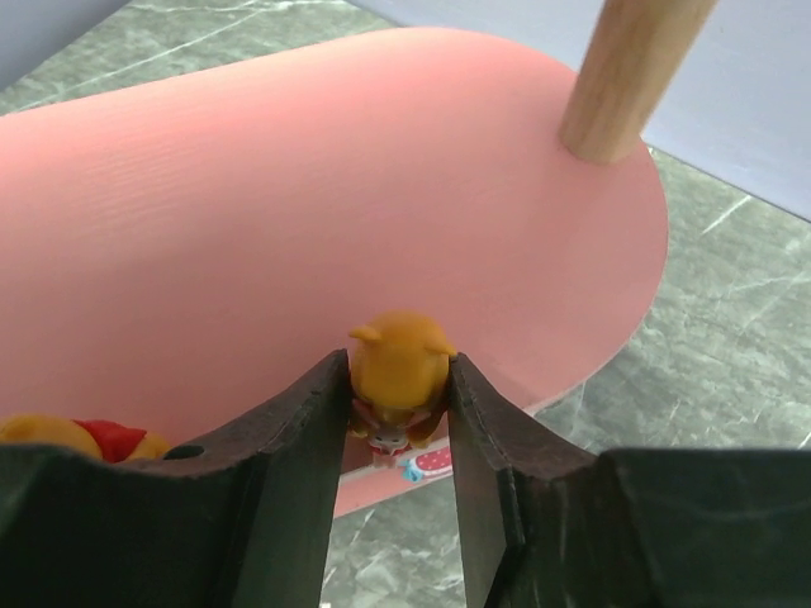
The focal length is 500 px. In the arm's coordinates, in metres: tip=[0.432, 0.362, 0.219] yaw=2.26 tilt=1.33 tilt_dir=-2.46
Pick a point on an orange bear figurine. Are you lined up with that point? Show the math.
Orange bear figurine: at (403, 351)
Going straight down, the gripper lands at: (397, 362)
Offset right in the image ~ 0.002 m
Offset up in the image ~ -0.005 m (measured parallel to the ground, though from here the point appears above the landing spot)
Image right, in the arm's axes = (cos(yaw), sin(yaw)) = (cos(2.26), sin(2.26)) = (-0.636, 0.772)
Image up, in the arm's axes = (-sin(yaw), cos(yaw)) = (-0.772, -0.636)
Move = offset right * image right + offset up * image up = 0.002 * (-0.636, 0.772) + (-0.005) * (-0.772, -0.636) = (0.003, 0.005) m
Target = tip + move = (0.432, 0.362) + (0.003, 0.005) = (0.435, 0.367) m
Distance to move = sqrt(0.003**2 + 0.005**2) = 0.006 m
Lined up (within 0.02 m)? 0.006 < 0.02, so yes
